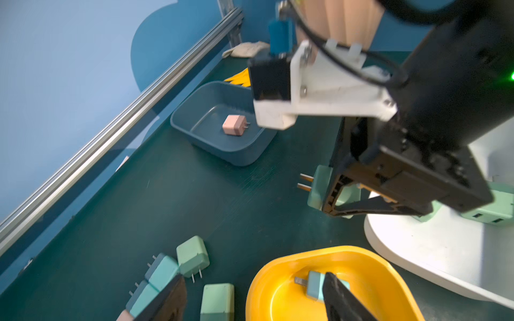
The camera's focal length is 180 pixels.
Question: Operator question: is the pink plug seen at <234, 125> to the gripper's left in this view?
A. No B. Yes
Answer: B

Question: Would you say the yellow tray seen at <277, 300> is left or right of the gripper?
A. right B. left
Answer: A

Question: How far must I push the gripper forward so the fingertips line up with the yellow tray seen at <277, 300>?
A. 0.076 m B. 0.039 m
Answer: A

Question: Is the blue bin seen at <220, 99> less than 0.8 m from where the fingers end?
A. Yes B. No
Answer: A

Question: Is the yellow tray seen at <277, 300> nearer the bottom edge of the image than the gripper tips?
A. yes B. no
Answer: A

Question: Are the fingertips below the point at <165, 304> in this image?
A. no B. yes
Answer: A

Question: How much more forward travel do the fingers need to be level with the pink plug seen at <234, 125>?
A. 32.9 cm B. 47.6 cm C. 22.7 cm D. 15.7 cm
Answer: A

